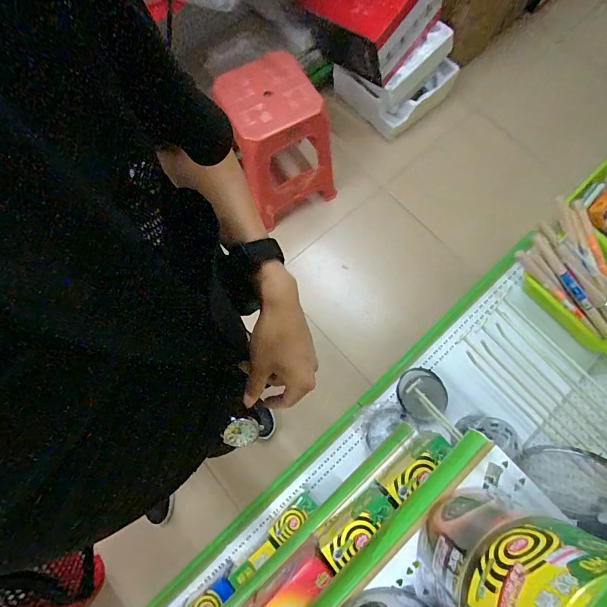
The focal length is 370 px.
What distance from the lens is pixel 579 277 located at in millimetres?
1143

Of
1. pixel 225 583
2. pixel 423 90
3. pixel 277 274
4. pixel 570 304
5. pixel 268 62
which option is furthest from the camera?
pixel 423 90

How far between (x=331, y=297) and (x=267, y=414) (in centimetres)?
50.9

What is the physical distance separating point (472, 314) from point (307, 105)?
83.5 centimetres

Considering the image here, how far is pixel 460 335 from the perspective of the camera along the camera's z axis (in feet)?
3.98

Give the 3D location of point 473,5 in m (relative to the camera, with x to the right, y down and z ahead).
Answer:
(0.611, -1.070, 1.327)

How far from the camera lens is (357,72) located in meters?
1.30

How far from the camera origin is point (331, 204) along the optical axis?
5.124 ft

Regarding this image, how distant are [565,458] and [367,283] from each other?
0.92m

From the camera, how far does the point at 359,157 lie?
1.48 meters

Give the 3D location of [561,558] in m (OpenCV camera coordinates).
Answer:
(0.166, 0.165, 0.237)

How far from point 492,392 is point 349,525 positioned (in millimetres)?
753

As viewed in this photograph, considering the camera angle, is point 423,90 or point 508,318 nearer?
point 508,318

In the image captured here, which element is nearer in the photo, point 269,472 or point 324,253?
point 269,472

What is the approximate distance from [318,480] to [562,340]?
35.57 inches

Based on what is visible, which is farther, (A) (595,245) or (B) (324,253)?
(B) (324,253)

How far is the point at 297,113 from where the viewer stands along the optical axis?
1.01 m

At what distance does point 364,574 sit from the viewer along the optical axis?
392mm

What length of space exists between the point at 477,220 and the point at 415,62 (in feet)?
2.04

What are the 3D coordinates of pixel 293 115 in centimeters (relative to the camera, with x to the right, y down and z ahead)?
(-2.6, -51.6, 101.4)

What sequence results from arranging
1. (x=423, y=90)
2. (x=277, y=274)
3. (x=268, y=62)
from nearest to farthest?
(x=277, y=274) < (x=268, y=62) < (x=423, y=90)

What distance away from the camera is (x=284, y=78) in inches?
41.19

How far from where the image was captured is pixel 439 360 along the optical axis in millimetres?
1180
